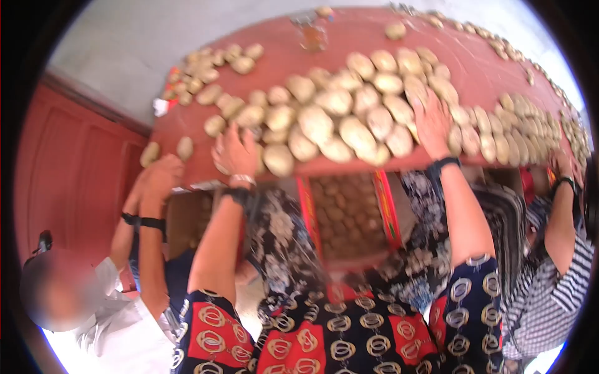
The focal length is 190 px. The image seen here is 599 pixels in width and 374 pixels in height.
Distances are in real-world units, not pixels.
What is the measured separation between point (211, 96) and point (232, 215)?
402 millimetres

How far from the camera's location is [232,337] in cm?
19.0

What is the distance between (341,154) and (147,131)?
0.852 meters

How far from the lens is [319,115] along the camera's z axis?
32.9cm

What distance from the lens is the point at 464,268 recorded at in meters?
0.184

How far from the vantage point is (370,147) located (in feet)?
1.068

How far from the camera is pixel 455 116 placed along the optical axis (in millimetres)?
309

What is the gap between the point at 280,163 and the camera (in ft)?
1.258

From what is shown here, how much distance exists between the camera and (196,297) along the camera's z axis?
8.28 inches

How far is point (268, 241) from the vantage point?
46.5cm

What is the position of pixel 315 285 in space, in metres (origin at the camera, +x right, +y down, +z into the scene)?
(0.025, 0.215, 0.450)

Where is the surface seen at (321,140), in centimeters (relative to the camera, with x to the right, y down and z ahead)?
(2.9, -10.9, 34.2)

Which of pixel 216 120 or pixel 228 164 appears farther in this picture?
pixel 216 120

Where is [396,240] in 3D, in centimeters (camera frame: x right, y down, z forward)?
(26.7, 11.9, 51.1)

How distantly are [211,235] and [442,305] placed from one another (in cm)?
37.1

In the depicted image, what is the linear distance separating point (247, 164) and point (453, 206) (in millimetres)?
380

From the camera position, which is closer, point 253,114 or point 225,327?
point 225,327

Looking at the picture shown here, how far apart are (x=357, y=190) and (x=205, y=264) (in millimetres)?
619

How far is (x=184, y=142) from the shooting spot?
459mm

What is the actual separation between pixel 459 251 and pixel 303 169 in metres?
0.339
